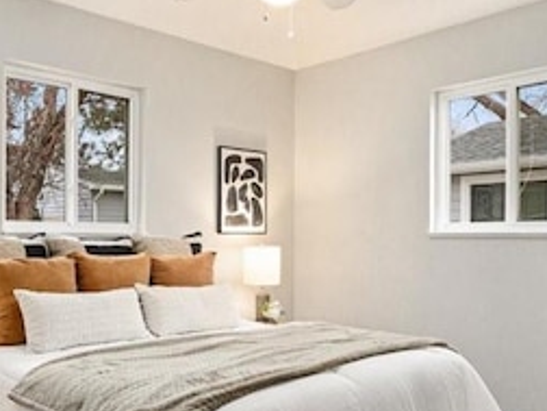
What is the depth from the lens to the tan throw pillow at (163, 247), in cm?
371.1
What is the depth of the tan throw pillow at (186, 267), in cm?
346.1
